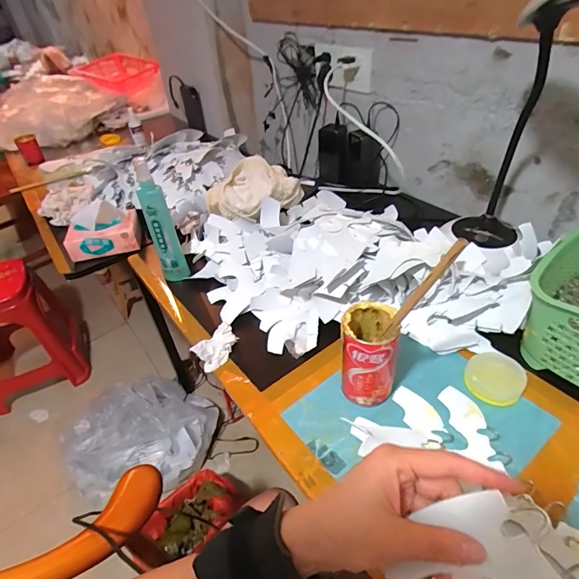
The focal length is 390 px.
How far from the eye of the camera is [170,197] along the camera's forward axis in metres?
0.838

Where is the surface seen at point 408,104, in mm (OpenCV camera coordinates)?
(233, -362, 757)

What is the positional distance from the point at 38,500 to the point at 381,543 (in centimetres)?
125.3

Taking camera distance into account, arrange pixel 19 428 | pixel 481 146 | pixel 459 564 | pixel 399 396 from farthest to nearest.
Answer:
pixel 19 428 > pixel 481 146 > pixel 399 396 > pixel 459 564

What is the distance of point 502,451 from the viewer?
42.4 cm

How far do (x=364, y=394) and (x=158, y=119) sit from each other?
47.73 inches

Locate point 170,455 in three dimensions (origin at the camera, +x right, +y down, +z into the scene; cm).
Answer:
(-34.9, 48.5, 112.8)

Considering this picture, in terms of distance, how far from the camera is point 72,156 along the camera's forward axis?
3.679 ft

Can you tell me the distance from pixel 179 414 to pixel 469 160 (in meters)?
1.043

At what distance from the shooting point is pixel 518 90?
1.908 ft

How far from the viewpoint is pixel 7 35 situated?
1.502 meters

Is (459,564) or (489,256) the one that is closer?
(459,564)

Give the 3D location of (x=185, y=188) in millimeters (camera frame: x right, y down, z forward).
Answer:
(-227, -220, 843)

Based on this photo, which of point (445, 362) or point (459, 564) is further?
point (445, 362)

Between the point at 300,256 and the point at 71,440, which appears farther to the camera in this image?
the point at 71,440

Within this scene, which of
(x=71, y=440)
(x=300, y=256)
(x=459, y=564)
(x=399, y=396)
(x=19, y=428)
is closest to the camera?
(x=459, y=564)

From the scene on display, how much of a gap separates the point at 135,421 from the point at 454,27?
1.191 m

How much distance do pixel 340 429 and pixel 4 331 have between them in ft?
4.764

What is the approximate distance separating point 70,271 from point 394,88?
2.401ft

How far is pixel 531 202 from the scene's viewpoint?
0.662 m

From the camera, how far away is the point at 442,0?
571 millimetres

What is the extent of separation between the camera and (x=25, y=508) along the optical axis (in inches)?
42.88

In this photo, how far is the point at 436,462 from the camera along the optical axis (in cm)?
25.9
